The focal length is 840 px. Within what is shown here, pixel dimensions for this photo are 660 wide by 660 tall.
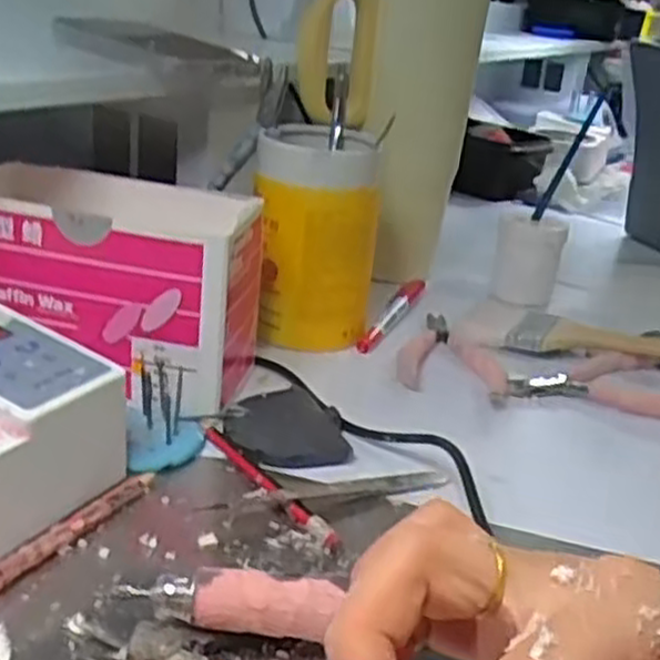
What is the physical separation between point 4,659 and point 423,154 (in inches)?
19.36

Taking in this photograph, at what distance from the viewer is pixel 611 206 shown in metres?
1.046

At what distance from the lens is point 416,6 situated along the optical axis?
0.595 meters

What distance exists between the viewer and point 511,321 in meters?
0.643

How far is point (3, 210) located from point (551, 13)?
4.791ft

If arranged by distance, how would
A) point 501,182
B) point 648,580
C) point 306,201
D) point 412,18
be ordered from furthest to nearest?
point 501,182
point 412,18
point 306,201
point 648,580

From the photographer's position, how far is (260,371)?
0.515 meters

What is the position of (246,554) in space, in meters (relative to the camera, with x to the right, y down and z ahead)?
(-0.035, 0.095, 0.355)

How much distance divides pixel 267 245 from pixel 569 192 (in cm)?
57.1

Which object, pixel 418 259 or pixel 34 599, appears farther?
pixel 418 259

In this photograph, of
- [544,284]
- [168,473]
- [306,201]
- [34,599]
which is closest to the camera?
[34,599]

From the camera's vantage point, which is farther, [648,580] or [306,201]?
[306,201]

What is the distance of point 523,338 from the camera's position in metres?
0.606

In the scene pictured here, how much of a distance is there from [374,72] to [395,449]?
1.049ft

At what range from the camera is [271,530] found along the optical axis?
0.370 m

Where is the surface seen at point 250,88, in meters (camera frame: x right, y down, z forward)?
(-0.054, -0.162, 0.570)

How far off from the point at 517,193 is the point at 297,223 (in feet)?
1.779

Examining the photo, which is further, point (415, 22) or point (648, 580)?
point (415, 22)

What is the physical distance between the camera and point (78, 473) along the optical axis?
0.369 meters

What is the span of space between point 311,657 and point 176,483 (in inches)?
4.94

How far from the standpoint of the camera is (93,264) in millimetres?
429

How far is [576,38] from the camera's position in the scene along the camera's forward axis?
1.455 m

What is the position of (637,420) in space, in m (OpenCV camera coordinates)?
(0.191, 0.057, 0.521)
